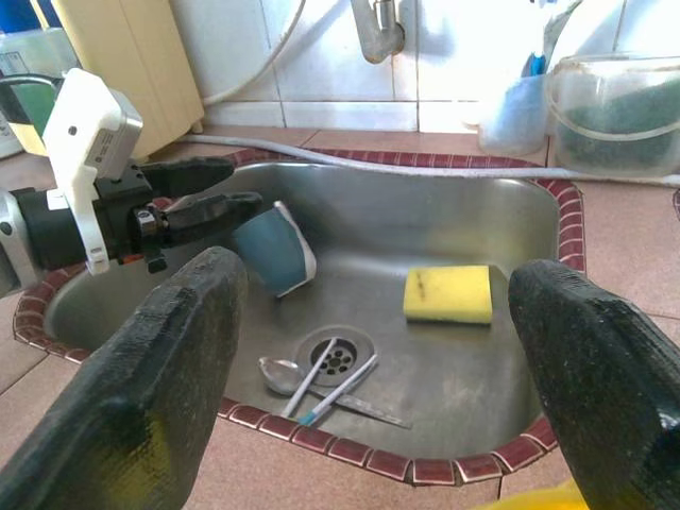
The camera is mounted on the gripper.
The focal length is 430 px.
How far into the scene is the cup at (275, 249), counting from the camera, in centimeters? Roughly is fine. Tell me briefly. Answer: The cup at (275, 249) has a depth from the camera of 46 cm.
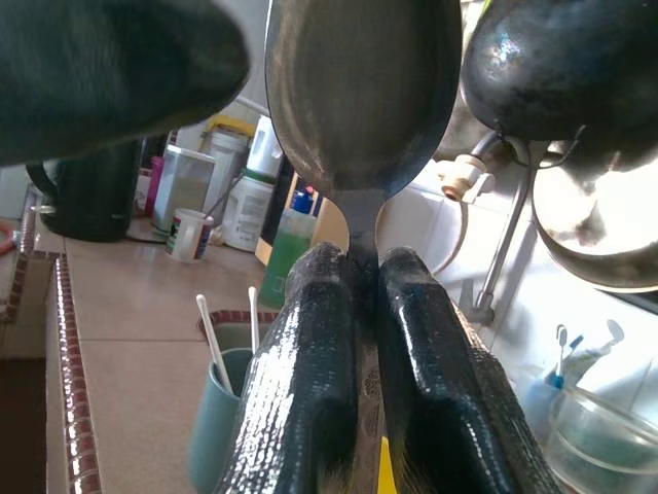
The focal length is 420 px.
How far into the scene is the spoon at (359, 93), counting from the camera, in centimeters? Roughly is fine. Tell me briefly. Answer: The spoon at (359, 93) has a depth from the camera of 10 cm.
